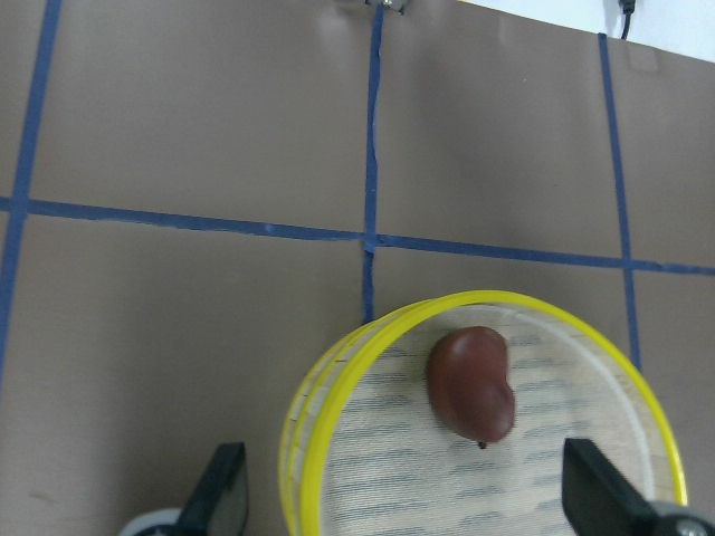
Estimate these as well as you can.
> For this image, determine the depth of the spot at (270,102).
41.2 cm
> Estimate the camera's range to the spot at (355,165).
42.0 cm
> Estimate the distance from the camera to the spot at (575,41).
50.7 cm
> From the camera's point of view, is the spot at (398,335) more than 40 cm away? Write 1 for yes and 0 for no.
0
